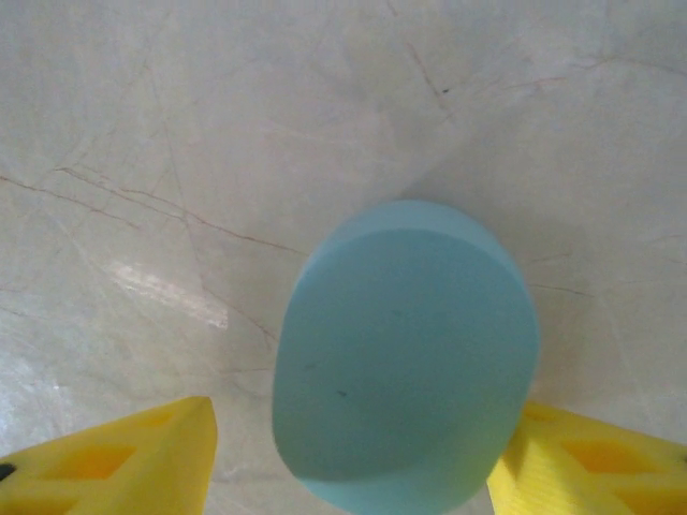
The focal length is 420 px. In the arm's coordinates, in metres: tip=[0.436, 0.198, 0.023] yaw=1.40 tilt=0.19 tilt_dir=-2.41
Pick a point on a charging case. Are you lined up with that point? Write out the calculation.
Charging case: at (406, 354)
Going straight down, the gripper lands at: (345, 417)
Error right in the image ≈ 0.012 m
Error up in the image ≈ 0.027 m
Image right, in the arm's axes = (cos(yaw), sin(yaw)) = (cos(1.40), sin(1.40)) = (0.170, 0.985)
Image up, in the arm's axes = (-sin(yaw), cos(yaw)) = (-0.985, 0.170)
Move = error right × image right + error up × image up = 0.012 × (0.170, 0.985) + 0.027 × (-0.985, 0.170) = (-0.025, 0.016) m
Goal = tip + move = (0.436, 0.198) + (-0.025, 0.016) = (0.411, 0.214) m
Length of the move = √((-0.025)² + 0.016²) = 0.030 m
Lined up (within 0.02 m)? 0.030 ≥ 0.02, so no
